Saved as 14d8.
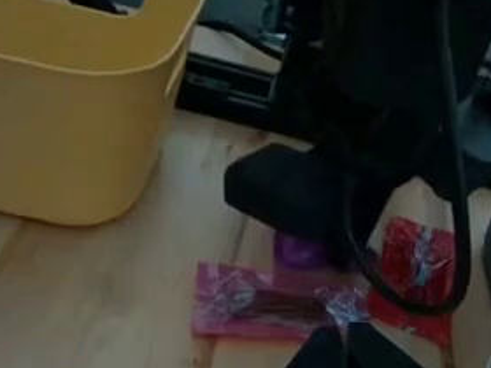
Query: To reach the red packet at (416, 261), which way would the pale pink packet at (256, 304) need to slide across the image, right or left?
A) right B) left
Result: A) right
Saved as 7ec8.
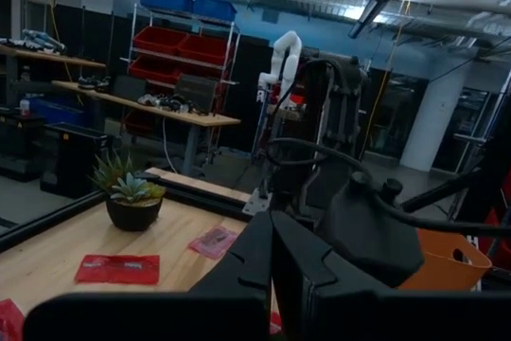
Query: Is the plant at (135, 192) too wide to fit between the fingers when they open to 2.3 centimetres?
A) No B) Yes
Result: B) Yes
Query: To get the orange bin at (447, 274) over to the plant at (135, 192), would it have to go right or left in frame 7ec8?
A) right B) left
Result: B) left
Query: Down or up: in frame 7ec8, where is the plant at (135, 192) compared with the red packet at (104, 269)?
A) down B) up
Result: B) up
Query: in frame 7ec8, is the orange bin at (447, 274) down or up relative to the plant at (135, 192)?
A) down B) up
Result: A) down
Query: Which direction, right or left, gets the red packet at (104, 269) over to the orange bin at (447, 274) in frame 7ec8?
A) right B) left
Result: A) right
